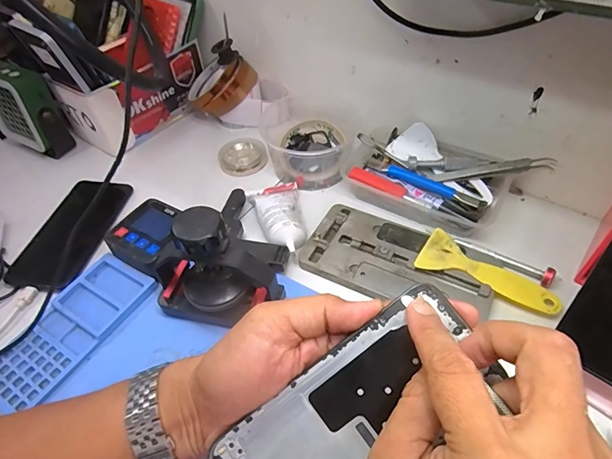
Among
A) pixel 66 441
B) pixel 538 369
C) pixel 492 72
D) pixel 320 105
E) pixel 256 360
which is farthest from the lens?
pixel 320 105

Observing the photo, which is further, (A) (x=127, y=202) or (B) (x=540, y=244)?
(A) (x=127, y=202)

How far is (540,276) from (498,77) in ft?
0.65

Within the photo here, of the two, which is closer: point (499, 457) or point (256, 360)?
point (499, 457)

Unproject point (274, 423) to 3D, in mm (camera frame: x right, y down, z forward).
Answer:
(-17, 108, 227)

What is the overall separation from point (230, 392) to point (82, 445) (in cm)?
10.3

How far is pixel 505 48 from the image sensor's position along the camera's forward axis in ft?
1.25

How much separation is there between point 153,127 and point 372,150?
12.36 inches

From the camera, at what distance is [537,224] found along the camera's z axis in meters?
0.43

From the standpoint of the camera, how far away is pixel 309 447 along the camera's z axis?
0.735 ft

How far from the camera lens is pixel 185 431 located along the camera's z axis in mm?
239

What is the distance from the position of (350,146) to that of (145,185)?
26.5 cm

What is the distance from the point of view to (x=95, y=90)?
49.4cm

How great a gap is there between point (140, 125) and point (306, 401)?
18.49 inches

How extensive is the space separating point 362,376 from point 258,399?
0.191ft

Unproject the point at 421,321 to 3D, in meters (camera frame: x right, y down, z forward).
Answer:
(0.058, 0.047, 0.207)

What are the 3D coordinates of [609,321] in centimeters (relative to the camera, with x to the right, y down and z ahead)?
(20.9, 6.3, 28.2)

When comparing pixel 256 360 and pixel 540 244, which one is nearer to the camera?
pixel 256 360

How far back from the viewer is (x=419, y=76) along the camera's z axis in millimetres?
453

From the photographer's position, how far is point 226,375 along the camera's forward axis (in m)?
0.21

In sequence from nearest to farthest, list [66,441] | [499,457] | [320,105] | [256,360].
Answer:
[499,457], [256,360], [66,441], [320,105]

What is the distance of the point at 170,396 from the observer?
0.784 feet

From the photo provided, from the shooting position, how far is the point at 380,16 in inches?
16.77
